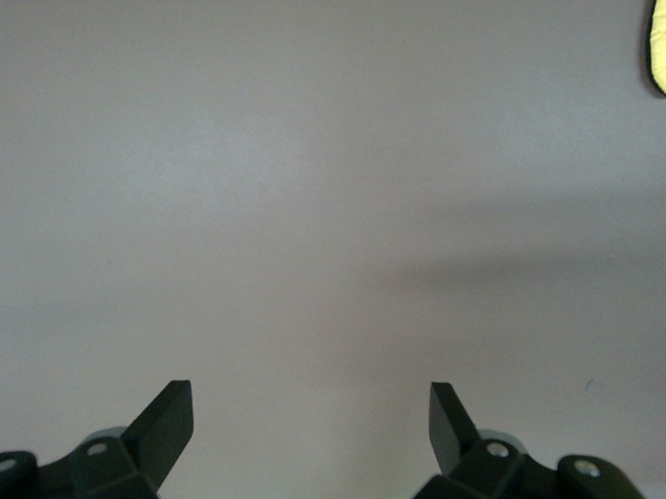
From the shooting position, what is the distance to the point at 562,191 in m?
0.565

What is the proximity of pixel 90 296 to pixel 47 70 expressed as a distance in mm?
327

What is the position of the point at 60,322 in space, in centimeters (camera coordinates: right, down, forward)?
(-42.9, 10.7, 62.2)

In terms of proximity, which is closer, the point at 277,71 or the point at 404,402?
the point at 277,71

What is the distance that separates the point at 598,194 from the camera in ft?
1.853

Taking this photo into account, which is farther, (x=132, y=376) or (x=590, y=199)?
(x=132, y=376)

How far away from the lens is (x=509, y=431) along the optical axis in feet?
2.084

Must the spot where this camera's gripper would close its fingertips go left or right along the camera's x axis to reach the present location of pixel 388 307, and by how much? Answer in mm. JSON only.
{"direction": "right", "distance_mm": 88}

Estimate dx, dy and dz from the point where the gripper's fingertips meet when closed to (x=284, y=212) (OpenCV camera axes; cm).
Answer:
(-6.4, -12.2, 41.6)

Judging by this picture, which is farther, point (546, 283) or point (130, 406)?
point (130, 406)

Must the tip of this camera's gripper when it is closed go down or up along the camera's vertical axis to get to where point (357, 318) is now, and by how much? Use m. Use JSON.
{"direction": "down", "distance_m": 0.035}

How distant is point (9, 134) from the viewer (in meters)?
0.572

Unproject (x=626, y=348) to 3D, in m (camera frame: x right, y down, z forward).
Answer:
(0.440, 0.144, 0.605)

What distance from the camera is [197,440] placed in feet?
2.145

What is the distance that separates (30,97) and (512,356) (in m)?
0.794

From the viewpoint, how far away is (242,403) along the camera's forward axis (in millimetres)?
639

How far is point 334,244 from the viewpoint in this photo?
587mm

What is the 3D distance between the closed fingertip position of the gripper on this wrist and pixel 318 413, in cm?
51.1

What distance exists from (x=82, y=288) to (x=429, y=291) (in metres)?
0.525

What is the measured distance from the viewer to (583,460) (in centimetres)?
9.6

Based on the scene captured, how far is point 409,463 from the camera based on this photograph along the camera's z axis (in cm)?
65.0

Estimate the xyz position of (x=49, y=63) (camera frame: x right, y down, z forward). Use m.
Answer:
(-0.396, -0.263, 0.553)

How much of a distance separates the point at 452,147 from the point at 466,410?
403 mm

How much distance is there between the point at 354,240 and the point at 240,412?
0.331m

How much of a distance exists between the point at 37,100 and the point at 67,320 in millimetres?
326
